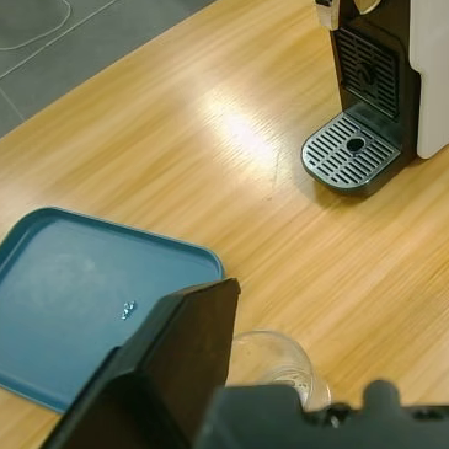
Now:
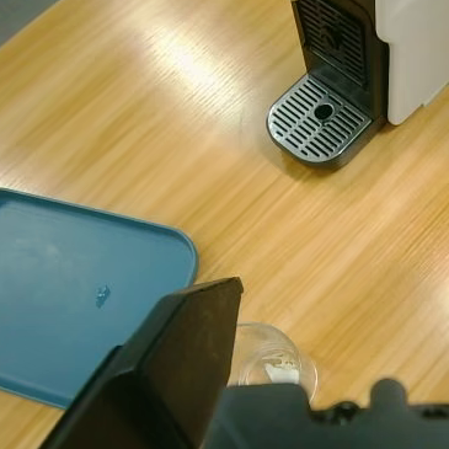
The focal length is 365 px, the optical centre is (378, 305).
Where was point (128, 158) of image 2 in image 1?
[172, 186]
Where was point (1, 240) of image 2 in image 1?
[45, 254]
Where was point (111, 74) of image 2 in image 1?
[166, 115]
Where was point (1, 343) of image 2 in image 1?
[26, 350]
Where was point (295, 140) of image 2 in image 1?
[327, 169]
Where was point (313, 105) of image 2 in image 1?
[345, 138]
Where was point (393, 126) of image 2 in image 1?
[421, 159]
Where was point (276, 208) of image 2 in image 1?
[303, 233]
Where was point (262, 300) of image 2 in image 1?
[282, 320]
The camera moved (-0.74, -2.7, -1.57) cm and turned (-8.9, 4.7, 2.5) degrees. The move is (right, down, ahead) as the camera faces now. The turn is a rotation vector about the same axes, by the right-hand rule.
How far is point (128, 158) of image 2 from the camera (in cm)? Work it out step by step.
In image 1: (172, 186)
Lens distortion: small
Without the rotation = (172, 186) rotated by (8.9, -4.7, -2.5) degrees = (108, 122)
Shift in y = 122 - 158 = -36 px
Pixels from centre = 122 - 305 = -183 px
Depth = (focal length * move down - pixels from centre * move ahead) / shift = (365 * (-2.7) - (-183) * (-1.57)) / (-36) = (-985.5 - 287.31) / (-36) = -1272.81 / (-36) = 35.4 cm
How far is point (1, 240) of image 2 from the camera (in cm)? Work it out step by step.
In image 1: (45, 254)
Lens distortion: too large to triangulate
Depth by eye ≈ 33.3 cm
